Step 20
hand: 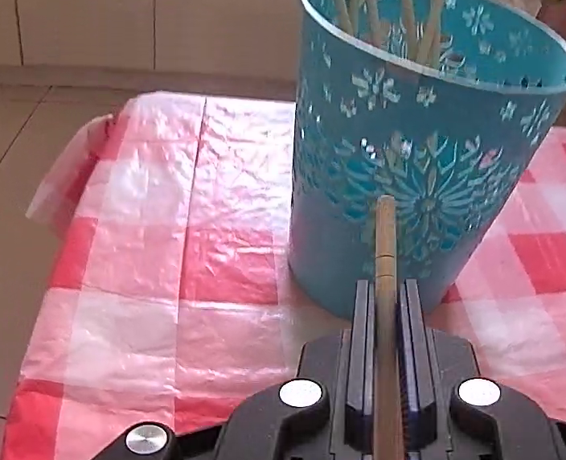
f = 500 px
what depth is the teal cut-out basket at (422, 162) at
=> 7.0 inches
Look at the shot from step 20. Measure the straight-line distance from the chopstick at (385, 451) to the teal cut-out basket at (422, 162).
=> 4.2 inches
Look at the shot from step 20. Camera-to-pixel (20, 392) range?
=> 8.3 inches
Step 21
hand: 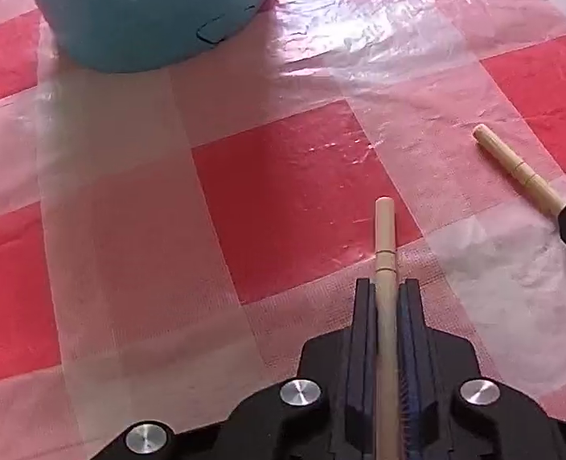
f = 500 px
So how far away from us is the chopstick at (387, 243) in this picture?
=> 5.3 inches
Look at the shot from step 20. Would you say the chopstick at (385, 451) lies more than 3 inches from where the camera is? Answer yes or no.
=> Yes
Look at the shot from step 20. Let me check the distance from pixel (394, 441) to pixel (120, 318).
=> 7.0 inches
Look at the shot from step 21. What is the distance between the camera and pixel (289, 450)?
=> 2.9 inches
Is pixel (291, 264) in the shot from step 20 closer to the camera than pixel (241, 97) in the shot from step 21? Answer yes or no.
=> No
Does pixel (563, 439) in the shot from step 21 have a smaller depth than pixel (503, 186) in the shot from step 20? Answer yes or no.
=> Yes
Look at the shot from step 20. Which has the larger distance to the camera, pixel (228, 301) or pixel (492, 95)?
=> Pixel (228, 301)
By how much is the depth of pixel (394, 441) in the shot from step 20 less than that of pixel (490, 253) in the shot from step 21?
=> 0.8 inches
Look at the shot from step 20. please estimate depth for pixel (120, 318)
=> 9.9 inches
